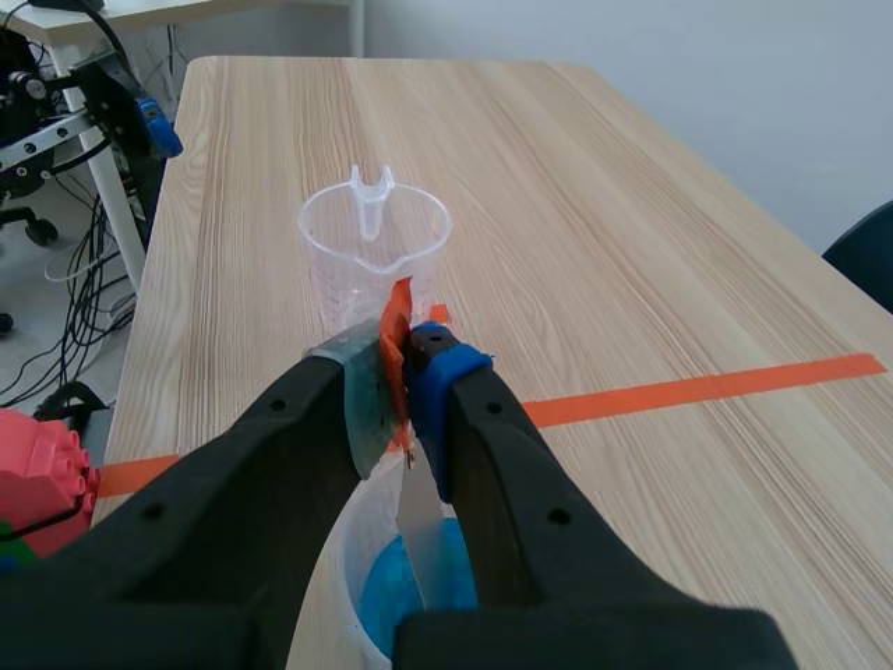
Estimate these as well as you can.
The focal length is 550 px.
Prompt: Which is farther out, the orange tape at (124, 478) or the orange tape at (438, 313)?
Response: The orange tape at (438, 313) is the more distant one.

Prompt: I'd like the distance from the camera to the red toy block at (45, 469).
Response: 25.2 cm.

